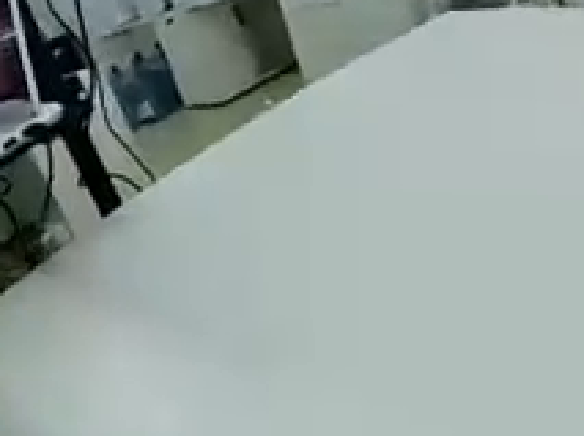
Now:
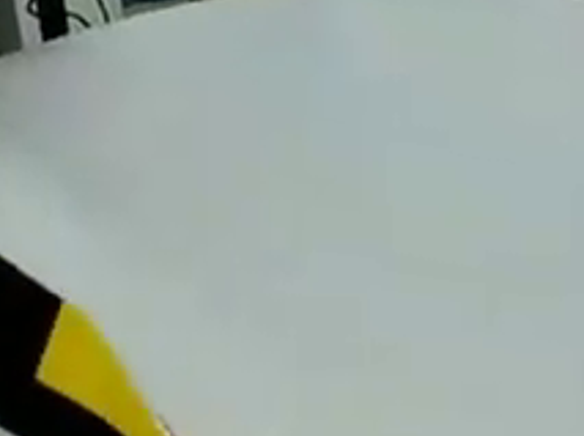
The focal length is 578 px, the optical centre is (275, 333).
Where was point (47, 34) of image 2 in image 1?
[103, 205]
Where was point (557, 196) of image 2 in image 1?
[548, 235]
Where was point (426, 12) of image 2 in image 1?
[410, 90]
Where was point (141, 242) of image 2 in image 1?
[269, 366]
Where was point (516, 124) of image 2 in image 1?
[506, 181]
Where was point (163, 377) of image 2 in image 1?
out of view
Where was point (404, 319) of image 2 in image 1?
[459, 367]
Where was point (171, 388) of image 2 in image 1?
out of view
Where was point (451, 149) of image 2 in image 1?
[461, 225]
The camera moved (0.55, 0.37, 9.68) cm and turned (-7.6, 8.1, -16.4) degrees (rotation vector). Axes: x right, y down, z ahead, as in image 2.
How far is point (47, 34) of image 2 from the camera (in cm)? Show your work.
In image 1: (103, 205)
Lens distortion: too large to triangulate
Depth ~ 57.7 cm
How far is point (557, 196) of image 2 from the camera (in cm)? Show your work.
In image 1: (548, 235)
Lens distortion: too large to triangulate
Depth ~ 24.8 cm
